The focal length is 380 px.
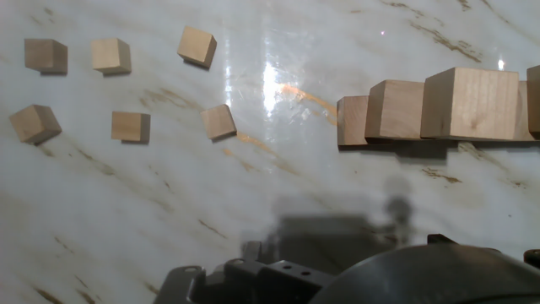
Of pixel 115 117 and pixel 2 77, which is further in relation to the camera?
pixel 2 77

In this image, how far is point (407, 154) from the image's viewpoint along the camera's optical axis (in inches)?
16.76

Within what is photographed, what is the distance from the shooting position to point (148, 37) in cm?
42.5

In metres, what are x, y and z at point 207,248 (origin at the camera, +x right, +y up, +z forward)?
(-0.077, -0.107, 0.430)

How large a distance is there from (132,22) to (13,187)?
9.02 inches

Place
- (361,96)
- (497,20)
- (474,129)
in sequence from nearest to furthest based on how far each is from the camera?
(474,129) < (361,96) < (497,20)

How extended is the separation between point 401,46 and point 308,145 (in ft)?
0.491

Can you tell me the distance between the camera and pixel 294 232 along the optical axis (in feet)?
1.406

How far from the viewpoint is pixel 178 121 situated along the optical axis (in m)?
0.427

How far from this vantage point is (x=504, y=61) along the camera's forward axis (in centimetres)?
42.2

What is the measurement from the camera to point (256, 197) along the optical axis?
428 millimetres

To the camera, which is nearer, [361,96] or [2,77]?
[361,96]

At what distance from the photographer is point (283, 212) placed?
42.8cm

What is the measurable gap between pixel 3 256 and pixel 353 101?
422 mm

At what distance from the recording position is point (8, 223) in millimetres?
430

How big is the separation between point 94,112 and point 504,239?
47.9cm

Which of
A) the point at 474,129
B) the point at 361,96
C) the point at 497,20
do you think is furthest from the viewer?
the point at 497,20

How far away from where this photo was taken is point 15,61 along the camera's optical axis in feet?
1.398

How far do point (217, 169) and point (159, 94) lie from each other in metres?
0.106

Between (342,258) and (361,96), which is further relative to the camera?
(342,258)

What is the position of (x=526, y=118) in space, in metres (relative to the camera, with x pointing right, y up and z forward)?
(0.242, 0.034, 0.370)

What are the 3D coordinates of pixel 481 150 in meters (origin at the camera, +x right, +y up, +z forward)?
(0.228, 0.003, 0.425)

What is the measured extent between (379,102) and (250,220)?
193 mm
